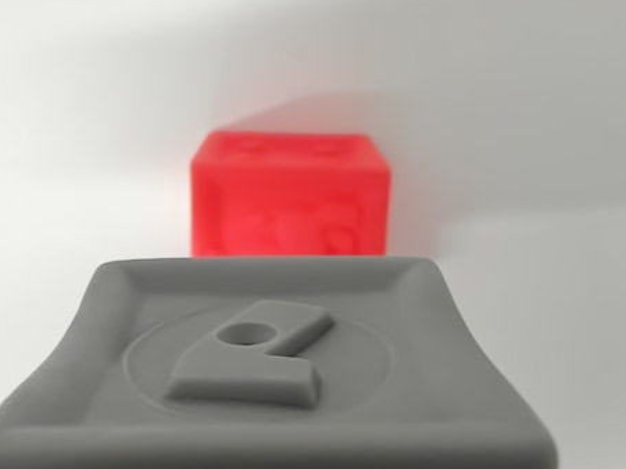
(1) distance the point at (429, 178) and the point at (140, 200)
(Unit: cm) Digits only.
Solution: 9.9
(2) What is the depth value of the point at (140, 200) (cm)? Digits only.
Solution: 24.0
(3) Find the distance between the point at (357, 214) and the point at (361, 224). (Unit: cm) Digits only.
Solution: 0.3
